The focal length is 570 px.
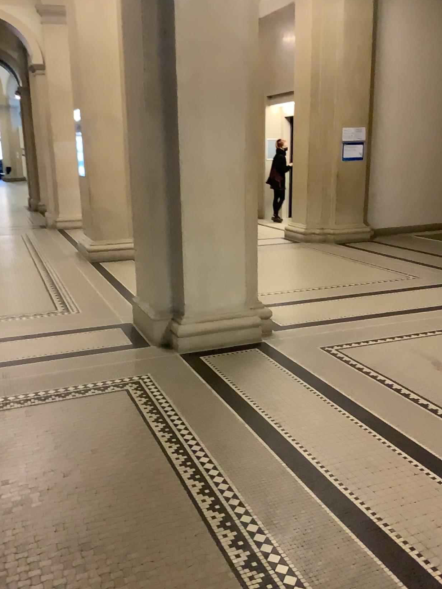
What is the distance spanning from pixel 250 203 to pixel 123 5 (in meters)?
1.71

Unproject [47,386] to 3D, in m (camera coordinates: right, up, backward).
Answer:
(-1.13, -0.60, -3.73)

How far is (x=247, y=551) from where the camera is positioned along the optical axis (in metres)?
2.18

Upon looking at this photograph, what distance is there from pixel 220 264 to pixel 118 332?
1.08 metres

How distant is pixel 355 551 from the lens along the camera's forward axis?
2.18 meters

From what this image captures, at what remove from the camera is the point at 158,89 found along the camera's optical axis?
13.7ft

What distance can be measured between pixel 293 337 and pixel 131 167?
1.86 meters

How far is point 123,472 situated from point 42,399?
3.45 ft

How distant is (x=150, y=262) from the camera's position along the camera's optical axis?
4.65 m

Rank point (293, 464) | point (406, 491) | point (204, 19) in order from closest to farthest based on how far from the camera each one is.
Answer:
point (406, 491) → point (293, 464) → point (204, 19)

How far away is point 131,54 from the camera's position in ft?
13.6

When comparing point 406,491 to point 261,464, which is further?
point 261,464

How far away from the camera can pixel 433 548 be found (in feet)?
7.13

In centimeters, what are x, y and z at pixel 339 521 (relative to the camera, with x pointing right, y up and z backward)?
(48, -92, -235)

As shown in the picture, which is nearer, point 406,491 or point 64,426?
point 406,491

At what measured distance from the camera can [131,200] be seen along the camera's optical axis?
4.58 meters

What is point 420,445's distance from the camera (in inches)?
115

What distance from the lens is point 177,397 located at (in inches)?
141

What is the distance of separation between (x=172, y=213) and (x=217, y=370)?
1205 mm

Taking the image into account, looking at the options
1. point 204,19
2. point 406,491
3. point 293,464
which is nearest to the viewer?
point 406,491

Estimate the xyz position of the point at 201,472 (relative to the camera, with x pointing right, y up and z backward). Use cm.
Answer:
(-9, -84, -271)

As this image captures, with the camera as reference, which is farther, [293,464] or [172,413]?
[172,413]

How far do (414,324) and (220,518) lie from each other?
10.1 ft
